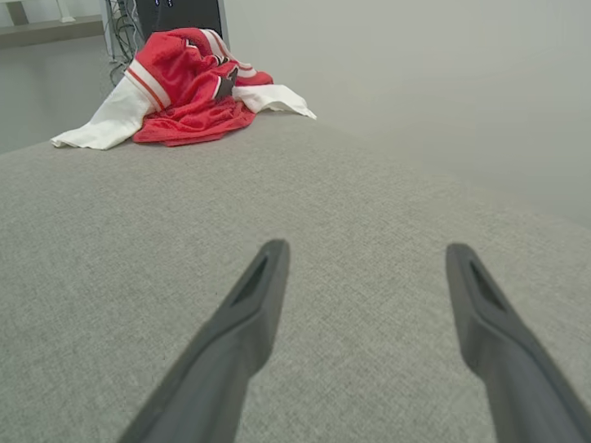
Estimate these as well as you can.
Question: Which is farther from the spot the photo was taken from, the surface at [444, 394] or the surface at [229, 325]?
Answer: The surface at [444, 394].

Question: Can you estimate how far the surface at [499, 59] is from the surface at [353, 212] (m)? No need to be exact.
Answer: 0.41 meters.

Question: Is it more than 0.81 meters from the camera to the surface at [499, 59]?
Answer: No.

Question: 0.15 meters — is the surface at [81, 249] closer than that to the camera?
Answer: No.

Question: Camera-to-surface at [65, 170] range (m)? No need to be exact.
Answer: 0.38 meters.

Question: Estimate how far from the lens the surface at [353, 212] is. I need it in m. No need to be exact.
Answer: 0.29 meters.

